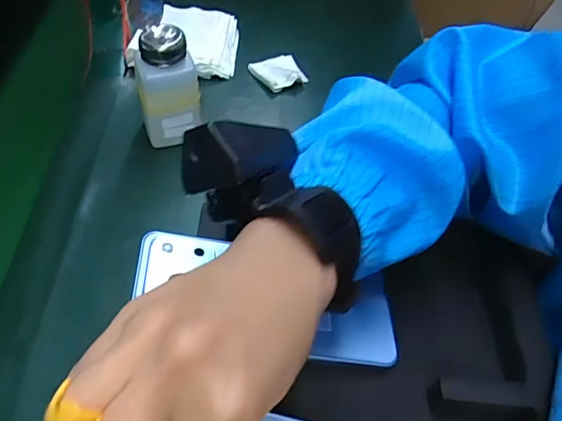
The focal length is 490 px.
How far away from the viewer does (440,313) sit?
0.325 metres

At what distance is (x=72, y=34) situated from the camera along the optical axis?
0.516 meters

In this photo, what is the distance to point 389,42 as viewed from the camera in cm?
120.4

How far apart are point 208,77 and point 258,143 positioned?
332mm

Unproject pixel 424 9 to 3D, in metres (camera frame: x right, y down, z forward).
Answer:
(0.289, -0.416, 1.124)

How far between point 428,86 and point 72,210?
1.003 feet

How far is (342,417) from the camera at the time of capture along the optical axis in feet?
0.976

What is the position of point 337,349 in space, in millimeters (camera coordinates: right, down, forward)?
(32, 85, 290)

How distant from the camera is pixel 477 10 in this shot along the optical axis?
3.964ft

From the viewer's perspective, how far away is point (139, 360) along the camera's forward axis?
0.165 metres

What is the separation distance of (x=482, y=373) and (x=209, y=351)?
0.691 ft

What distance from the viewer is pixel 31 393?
0.296 m

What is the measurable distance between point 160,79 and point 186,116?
0.144ft

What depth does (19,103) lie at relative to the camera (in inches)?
19.54

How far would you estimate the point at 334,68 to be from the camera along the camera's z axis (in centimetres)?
122.8

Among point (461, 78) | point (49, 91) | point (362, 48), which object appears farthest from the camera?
point (362, 48)

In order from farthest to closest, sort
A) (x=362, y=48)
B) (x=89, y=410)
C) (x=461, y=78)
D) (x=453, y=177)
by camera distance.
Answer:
(x=362, y=48) → (x=461, y=78) → (x=453, y=177) → (x=89, y=410)

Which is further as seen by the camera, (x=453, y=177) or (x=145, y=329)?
(x=453, y=177)

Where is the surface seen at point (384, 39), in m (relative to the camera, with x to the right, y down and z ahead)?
(0.219, -0.377, 1.181)

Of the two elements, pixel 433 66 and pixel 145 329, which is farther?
pixel 433 66

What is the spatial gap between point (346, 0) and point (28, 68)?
0.736 metres

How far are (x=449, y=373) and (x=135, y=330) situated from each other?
0.689 ft

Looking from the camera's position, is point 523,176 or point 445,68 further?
point 445,68
